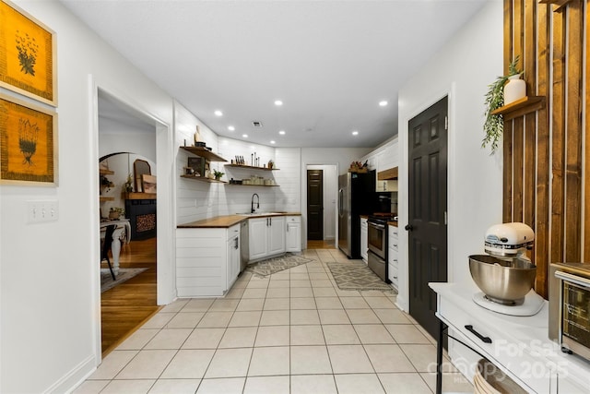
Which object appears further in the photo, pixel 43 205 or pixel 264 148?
pixel 264 148

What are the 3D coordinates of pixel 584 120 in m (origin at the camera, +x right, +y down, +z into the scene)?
(1.26, -0.33, 1.05)

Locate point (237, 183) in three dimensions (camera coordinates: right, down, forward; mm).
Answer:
(-1175, -282, 4910)

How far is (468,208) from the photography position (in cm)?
175

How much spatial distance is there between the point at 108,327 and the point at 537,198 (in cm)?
355

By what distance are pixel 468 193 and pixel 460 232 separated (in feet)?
1.00

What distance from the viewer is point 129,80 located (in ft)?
7.28

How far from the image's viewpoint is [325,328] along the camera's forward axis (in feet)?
7.59

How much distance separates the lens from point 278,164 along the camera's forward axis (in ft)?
19.1

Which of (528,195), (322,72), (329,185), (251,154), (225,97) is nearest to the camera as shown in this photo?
(528,195)

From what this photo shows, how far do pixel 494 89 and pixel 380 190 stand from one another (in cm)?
307

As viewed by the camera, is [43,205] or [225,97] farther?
[225,97]

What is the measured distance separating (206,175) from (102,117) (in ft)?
6.53

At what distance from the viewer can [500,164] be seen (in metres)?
1.49

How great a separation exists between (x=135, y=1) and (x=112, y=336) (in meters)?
2.73

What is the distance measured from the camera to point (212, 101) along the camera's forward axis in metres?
3.13

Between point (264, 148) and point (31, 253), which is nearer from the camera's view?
point (31, 253)

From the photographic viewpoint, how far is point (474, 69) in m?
1.69

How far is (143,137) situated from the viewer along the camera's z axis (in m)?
4.80

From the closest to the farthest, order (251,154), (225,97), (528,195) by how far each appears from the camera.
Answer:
(528,195), (225,97), (251,154)

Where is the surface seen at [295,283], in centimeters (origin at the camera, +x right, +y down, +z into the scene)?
(1, 127, 352)

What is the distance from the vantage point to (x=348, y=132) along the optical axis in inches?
179

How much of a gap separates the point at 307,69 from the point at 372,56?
60 cm
